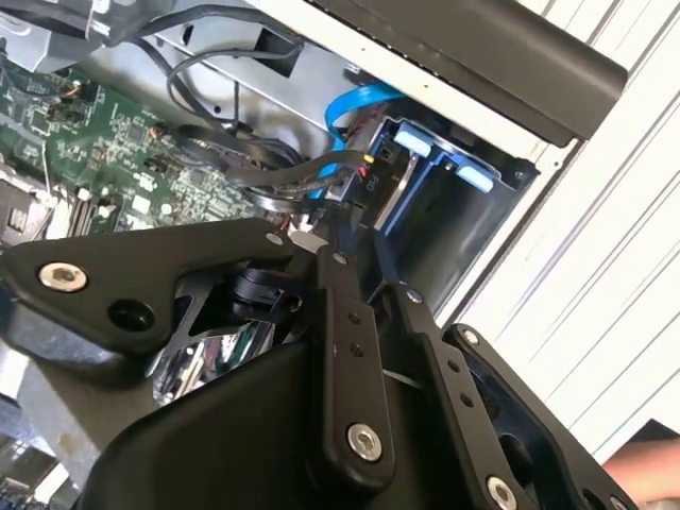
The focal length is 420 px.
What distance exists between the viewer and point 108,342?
6.4 centimetres

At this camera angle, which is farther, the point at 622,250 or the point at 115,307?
the point at 622,250

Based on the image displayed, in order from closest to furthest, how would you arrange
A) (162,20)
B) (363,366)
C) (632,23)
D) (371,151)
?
(363,366) → (371,151) → (162,20) → (632,23)

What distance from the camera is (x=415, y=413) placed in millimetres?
85

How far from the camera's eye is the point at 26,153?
350 millimetres

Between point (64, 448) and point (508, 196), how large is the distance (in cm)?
18.3

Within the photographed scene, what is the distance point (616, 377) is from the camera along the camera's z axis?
0.39 metres

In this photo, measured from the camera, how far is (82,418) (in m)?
0.06

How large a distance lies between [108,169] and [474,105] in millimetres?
305

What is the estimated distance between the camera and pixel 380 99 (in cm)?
17.3

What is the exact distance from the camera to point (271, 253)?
0.11 m

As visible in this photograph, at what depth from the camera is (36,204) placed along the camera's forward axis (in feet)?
1.19

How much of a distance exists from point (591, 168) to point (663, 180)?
55 mm

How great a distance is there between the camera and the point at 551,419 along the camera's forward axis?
3.69 inches

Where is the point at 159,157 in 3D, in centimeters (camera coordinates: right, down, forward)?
(-14.5, -7.7, 34.0)

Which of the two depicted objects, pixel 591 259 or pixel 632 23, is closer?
pixel 632 23

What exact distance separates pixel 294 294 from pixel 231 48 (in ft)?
0.59

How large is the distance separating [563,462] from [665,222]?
0.34 metres

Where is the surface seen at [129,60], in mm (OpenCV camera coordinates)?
(-165, -152, 328)

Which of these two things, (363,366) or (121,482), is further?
(363,366)

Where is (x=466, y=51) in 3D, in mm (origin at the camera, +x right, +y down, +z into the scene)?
(49, -77, 159)

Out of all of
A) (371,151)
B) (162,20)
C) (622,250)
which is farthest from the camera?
(622,250)

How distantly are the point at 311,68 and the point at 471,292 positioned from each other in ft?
0.48
